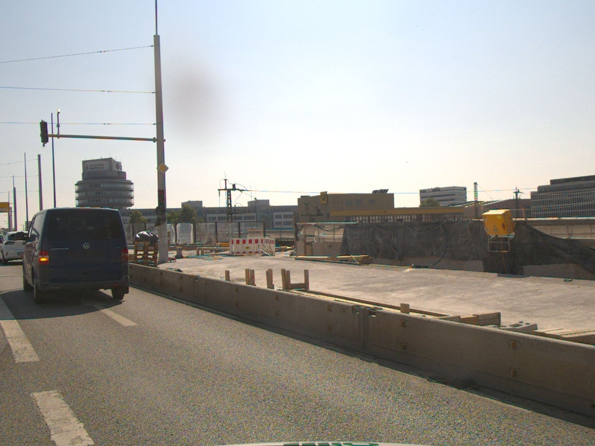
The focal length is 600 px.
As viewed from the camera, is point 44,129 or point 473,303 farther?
point 44,129

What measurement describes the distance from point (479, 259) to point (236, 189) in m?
44.5

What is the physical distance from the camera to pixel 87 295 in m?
12.0

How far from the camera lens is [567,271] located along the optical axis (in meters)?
15.7

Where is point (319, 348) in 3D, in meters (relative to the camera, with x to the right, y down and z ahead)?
(0.28, 1.50, 7.52)

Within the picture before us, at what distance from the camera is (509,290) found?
512 inches

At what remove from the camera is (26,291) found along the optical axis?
51.8ft

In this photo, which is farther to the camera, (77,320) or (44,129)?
(44,129)

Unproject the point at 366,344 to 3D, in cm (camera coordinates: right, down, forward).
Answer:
(85, 142, 732)

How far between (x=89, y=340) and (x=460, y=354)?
5295mm

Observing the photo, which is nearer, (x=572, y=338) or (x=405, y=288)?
(x=572, y=338)

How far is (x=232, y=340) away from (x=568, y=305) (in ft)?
20.8

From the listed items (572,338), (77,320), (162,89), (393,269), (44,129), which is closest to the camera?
(572,338)

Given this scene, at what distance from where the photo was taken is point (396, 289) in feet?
46.8

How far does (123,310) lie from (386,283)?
22.6ft

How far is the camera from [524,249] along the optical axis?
1678 centimetres

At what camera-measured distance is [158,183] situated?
2751cm

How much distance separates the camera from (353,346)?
7573 millimetres

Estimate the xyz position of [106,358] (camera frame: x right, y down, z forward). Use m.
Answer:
(-2.35, 1.59, 7.39)

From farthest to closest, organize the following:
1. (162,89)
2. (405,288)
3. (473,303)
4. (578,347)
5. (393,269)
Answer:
(162,89)
(393,269)
(405,288)
(473,303)
(578,347)

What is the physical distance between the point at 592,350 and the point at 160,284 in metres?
11.3

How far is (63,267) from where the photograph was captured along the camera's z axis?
38.2ft

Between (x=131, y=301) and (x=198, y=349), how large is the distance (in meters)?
5.76
